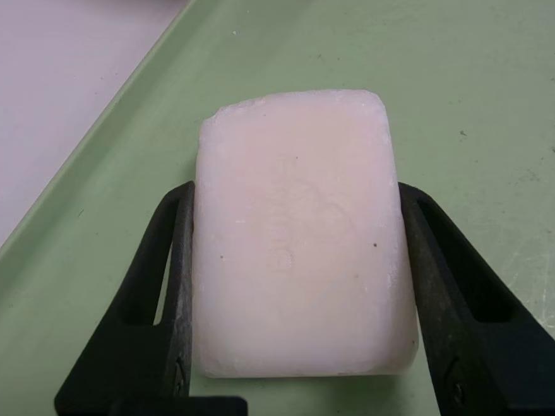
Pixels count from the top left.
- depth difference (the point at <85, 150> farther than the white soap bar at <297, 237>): 47mm
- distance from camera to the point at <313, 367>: 99mm
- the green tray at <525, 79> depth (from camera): 156mm
